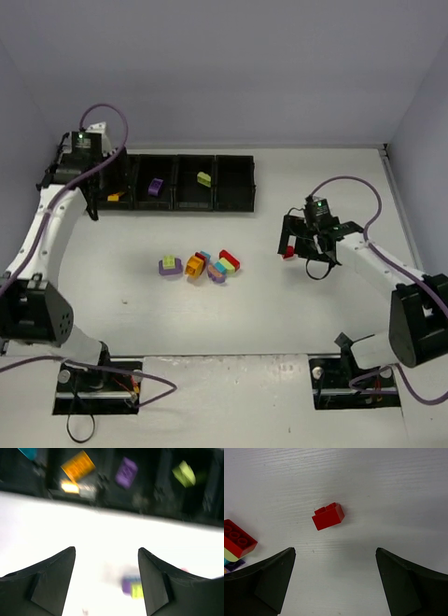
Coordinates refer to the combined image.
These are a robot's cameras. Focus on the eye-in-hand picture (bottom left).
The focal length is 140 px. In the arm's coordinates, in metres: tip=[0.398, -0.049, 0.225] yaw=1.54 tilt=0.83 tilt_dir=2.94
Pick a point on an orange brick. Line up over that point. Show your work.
Orange brick: pixel (78, 466)
Where the gripper would land: (93, 535)
Offset right in the picture: about -0.037 m
Offset up in the picture: about 0.163 m
Picture right, in the arm's axes = (cos(yaw), sin(yaw)) = (cos(1.54), sin(1.54)) = (0.031, 1.000)
Picture up, in the arm's axes = (-sin(yaw), cos(yaw)) = (-1.000, 0.031)
Move = offset right * picture right + offset up * picture up = -0.037 * (0.031, 1.000) + 0.163 * (-1.000, 0.031) = (-0.164, -0.032) m
New position = tip + move = (0.398, -0.049) + (-0.164, -0.032) = (0.234, -0.081) m
Distance to move = sqrt((-0.164)^2 + (-0.032)^2) = 0.167 m
Lined up before the move (within 0.02 m)? 0.167 >= 0.02, so no
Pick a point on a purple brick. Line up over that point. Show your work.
Purple brick: pixel (126, 472)
Where the gripper would land: (93, 535)
Offset right in the picture: about 0.076 m
Offset up in the picture: about 0.153 m
Picture right, in the arm's axes = (cos(yaw), sin(yaw)) = (cos(1.54), sin(1.54)) = (0.031, 1.000)
Picture up, in the arm's axes = (-sin(yaw), cos(yaw)) = (-1.000, 0.031)
Move = offset right * picture right + offset up * picture up = 0.076 * (0.031, 1.000) + 0.153 * (-1.000, 0.031) = (-0.151, 0.081) m
New position = tip + move = (0.398, -0.049) + (-0.151, 0.081) = (0.247, 0.032) m
Distance to move = sqrt((-0.151)^2 + 0.081^2) = 0.171 m
Lined up before the move (within 0.02 m)? 0.171 >= 0.02, so no
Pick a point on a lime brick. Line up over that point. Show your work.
Lime brick: pixel (184, 473)
Where the gripper would land: (93, 535)
Offset right in the picture: about 0.224 m
Offset up in the picture: about 0.156 m
Picture right, in the arm's axes = (cos(yaw), sin(yaw)) = (cos(1.54), sin(1.54)) = (0.031, 1.000)
Picture up, in the arm's axes = (-sin(yaw), cos(yaw)) = (-1.000, 0.031)
Move = offset right * picture right + offset up * picture up = 0.224 * (0.031, 1.000) + 0.156 * (-1.000, 0.031) = (-0.149, 0.229) m
New position = tip + move = (0.398, -0.049) + (-0.149, 0.229) = (0.249, 0.180) m
Distance to move = sqrt((-0.149)^2 + 0.229^2) = 0.273 m
Lined up before the move (within 0.02 m)? 0.273 >= 0.02, so no
